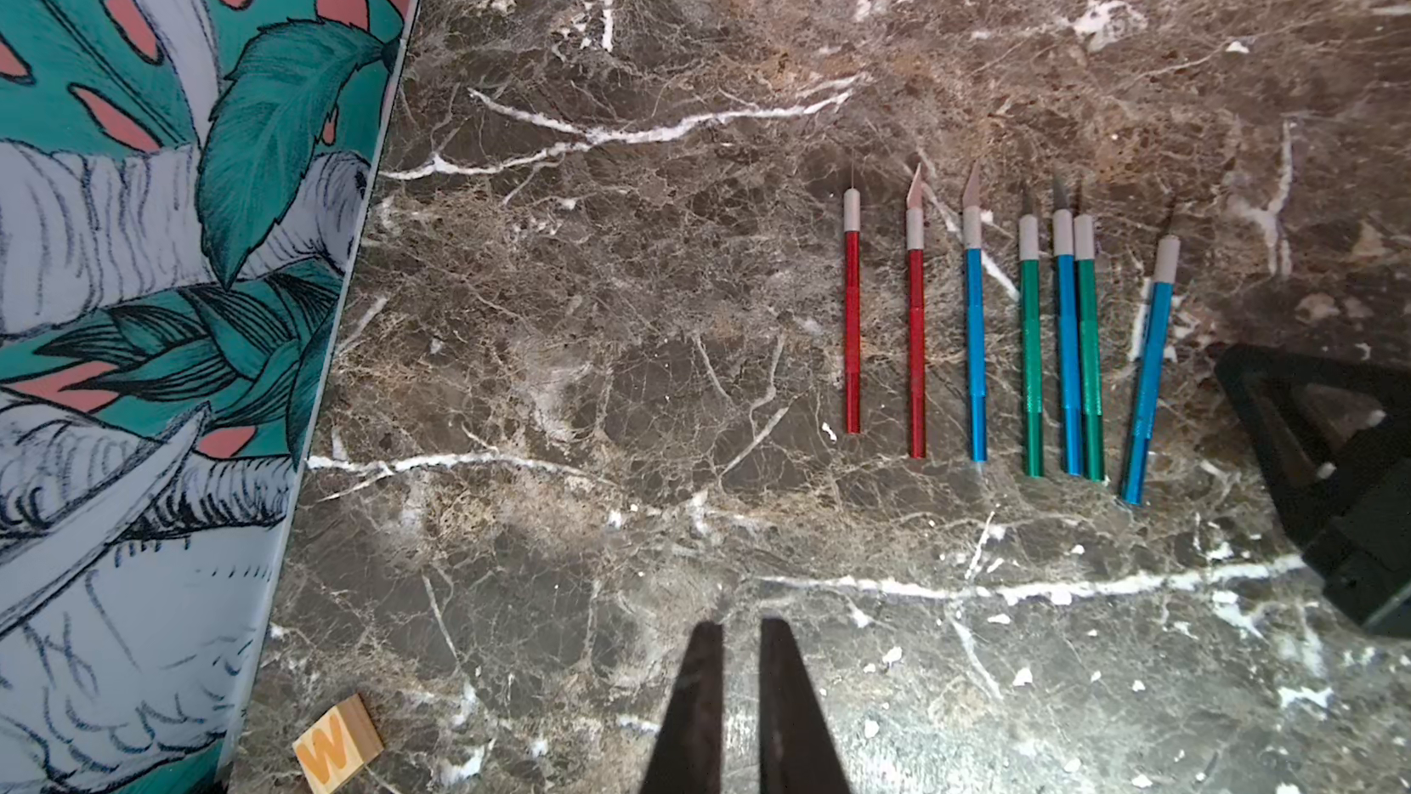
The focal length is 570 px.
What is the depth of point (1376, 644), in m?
0.229
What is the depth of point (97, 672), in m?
0.281
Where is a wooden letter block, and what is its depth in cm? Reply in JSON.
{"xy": [338, 744], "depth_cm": 27.7}
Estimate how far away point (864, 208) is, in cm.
29.5
